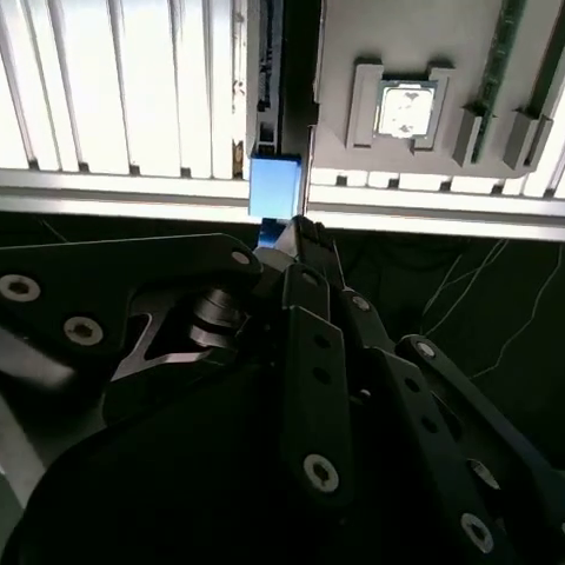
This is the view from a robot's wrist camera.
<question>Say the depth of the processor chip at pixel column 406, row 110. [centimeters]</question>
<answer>Close to 30.6 centimeters.</answer>
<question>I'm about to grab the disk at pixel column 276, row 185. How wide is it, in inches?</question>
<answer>That'd be about 0.8 inches.</answer>
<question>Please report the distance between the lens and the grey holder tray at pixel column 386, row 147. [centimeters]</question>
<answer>Close to 32.9 centimeters.</answer>
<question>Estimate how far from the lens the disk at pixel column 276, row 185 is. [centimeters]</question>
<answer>It's 19.2 centimeters away.</answer>
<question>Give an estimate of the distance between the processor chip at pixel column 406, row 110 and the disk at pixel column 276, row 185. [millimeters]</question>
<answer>Somewhere around 162 millimeters.</answer>
